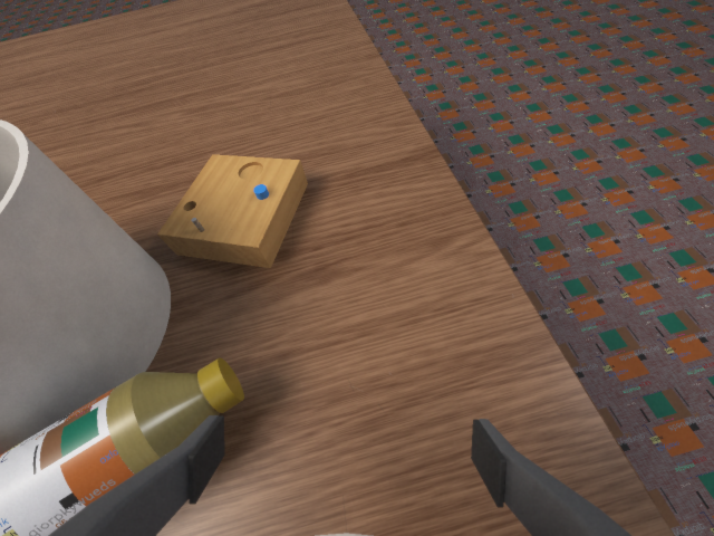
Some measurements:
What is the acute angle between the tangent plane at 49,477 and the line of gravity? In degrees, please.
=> about 74 deg
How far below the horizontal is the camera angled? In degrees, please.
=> about 56 deg
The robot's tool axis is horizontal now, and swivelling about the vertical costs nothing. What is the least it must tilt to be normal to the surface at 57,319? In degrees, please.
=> about 1 deg
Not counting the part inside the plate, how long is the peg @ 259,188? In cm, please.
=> about 0.8 centimetres
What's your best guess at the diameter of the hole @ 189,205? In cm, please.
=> about 1.2 centimetres
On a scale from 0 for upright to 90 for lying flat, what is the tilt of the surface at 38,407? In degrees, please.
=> about 1 deg
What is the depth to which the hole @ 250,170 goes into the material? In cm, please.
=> about 0.4 centimetres
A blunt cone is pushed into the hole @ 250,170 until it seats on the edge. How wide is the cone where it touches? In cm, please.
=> about 2.4 centimetres
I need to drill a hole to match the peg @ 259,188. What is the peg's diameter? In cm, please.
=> about 1.1 centimetres
